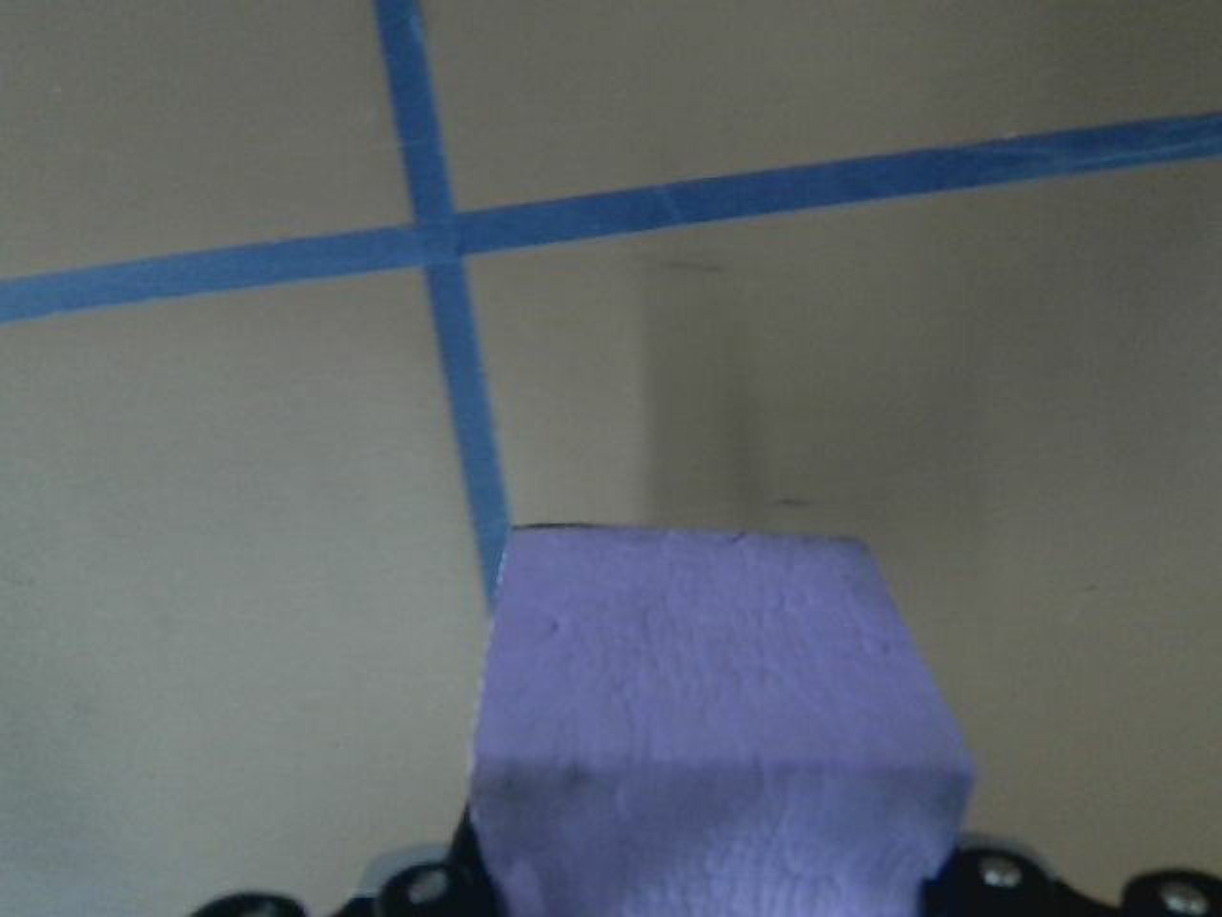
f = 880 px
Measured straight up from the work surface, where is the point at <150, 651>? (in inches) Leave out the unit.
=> 0.0
